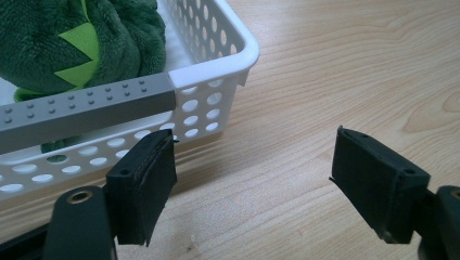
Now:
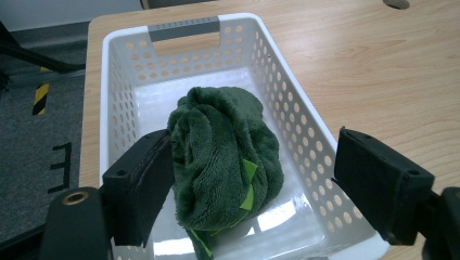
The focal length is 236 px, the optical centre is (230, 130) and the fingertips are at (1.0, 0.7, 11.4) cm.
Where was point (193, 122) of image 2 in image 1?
out of view
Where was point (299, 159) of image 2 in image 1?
[190, 40]
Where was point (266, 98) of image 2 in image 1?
out of view
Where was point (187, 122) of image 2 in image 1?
out of view
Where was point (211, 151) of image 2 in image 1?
out of view
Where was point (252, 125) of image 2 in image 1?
[129, 2]
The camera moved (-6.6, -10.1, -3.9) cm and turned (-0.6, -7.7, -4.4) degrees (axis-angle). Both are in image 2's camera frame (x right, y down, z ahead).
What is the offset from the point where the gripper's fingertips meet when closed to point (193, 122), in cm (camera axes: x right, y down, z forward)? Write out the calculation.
Same point in image 1: out of view, so can't triangulate
Estimated depth ≈ 16.5 cm
Right of the camera = (x − centre x) × depth / focal length = (193 − 230) × 16.5 / 236 = -2.6 cm
Down from the camera = (y − centre y) × depth / focal length = (122 − 130) × 16.5 / 236 = -0.6 cm
From the fingertips = (right, down, depth) − fingertips = (-2.6, -0.6, 16.5) − (1.0, 0.7, 11.4) = (-3.6, -1.3, 5.1) cm
Would the fingertips close on that exact spot? no
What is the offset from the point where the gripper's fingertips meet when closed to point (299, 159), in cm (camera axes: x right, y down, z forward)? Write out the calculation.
Same point in image 1: (190, 40)
Lens distortion: small
With the camera's turn undone = (190, 40) rotated by (0.6, 7.7, 4.4) degrees = (229, 37)
Parallax in y = 37 − 159 = -122 px
Pixels from centre = 37 − 130 = -93 px
Depth = (focal length × move down − pixels from centre × move ahead) / parallax = (236 × (-10.1) − (-93) × (-3.9)) / (-122) = (-2383.6 − 362.7) / (-122) = -2746.3 / (-122) = 22.5 cm
Right of the camera = (x − centre x) × depth / focal length = (299 − 230) × 22.5 / 236 = 6.6 cm
Down from the camera = (y − centre y) × depth / focal length = (159 − 130) × 22.5 / 236 = 2.8 cm
From the fingertips = (right, down, depth) − fingertips = (6.6, 2.8, 22.5) − (1.0, 0.7, 11.4) = (5.6, 2.1, 11.1) cm
Would the fingertips close on that exact spot? no
